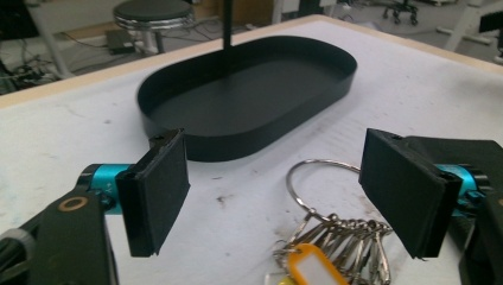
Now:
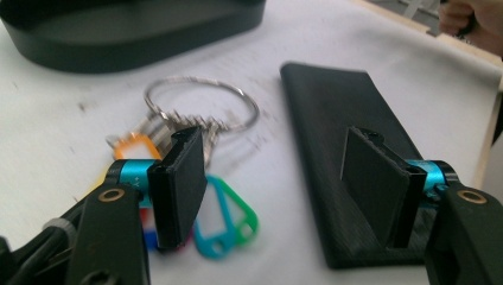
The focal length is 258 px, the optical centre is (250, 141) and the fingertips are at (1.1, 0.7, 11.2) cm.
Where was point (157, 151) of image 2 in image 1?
[332, 265]
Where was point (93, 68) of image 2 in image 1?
[221, 156]
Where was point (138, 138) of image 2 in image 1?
[306, 249]
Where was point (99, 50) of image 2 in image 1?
[231, 140]
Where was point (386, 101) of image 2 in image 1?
out of view
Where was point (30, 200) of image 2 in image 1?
out of view
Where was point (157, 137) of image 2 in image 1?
[324, 244]
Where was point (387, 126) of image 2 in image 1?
out of view
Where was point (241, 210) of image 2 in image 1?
out of view
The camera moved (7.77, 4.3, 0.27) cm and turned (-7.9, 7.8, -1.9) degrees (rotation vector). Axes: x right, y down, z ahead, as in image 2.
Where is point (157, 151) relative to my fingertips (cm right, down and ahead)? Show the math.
Same point in image 1: (332, 265)
Lens distortion: small
With the camera's turn undone = (332, 265) rotated by (7.9, -7.8, 1.9) degrees = (288, 222)
Parallax in x = 288 − 157 = 131 px
Pixels from centre = 288 − 250 = 38 px
Depth = (focal length × move right − pixels from centre × move ahead) / parallax = (258 × 7.77 − 38 × 0.27) / 131 = (2004.66 − 10.26) / 131 = 1994.4 / 131 = 15.2 cm
Right of the camera = (x − centre x) × depth / focal length = (157 − 250) × 15.2 / 258 = -5.5 cm
Down from the camera = (y − centre y) × depth / focal length = (151 − 141) × 15.2 / 258 = 0.6 cm
From the fingertips = (right, down, depth) − fingertips = (-5.5, 0.6, 15.2) − (1.1, 0.7, 11.2) = (-6.6, -0.1, 4.0) cm
Between the fingers? no
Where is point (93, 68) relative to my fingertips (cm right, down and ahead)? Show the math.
Same point in image 1: (221, 156)
Lens distortion: small
With the camera's turn undone = (221, 156) rotated by (7.9, -7.8, 1.9) degrees = (185, 119)
Parallax in x = 185 − 93 = 92 px
Pixels from centre = 185 − 250 = -65 px
Depth = (focal length × move right − pixels from centre × move ahead) / parallax = (258 × 7.77 − (-65) × 0.27) / 92 = (2004.66 − (-17.55)) / 92 = 2022.21 / 92 = 22.0 cm
Right of the camera ≈ -13.6 cm
Down from the camera ≈ -6.3 cm
From the fingertips = (right, down, depth) − fingertips = (-13.6, -6.3, 22.0) − (1.1, 0.7, 11.2) = (-14.7, -7.0, 10.8) cm
Between the fingers? no
